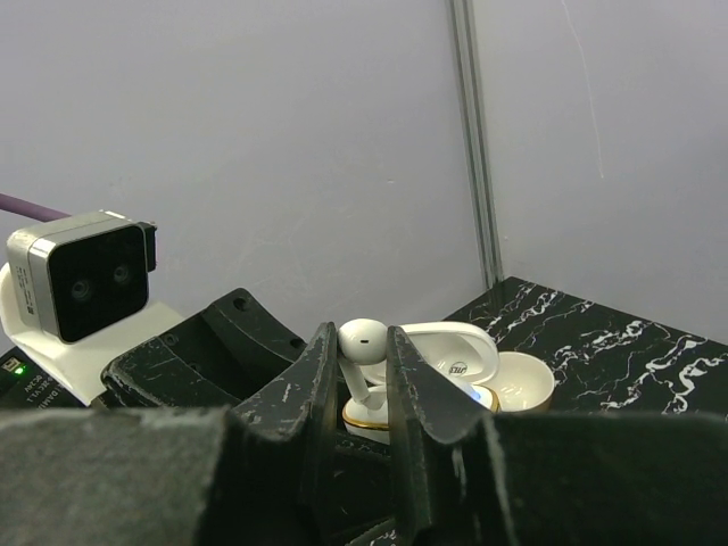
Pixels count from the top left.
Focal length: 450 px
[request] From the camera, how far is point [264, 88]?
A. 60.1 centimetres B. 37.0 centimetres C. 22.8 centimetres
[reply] A. 60.1 centimetres
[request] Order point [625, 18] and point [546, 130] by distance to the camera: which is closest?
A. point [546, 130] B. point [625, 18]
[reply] B. point [625, 18]
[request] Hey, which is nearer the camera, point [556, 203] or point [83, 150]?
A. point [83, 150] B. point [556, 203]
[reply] A. point [83, 150]
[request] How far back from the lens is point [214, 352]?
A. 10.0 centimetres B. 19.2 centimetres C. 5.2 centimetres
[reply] B. 19.2 centimetres
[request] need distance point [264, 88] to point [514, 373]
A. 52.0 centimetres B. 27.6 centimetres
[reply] A. 52.0 centimetres
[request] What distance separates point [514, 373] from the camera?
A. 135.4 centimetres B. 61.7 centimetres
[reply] B. 61.7 centimetres
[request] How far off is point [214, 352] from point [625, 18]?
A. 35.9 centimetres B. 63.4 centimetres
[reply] B. 63.4 centimetres
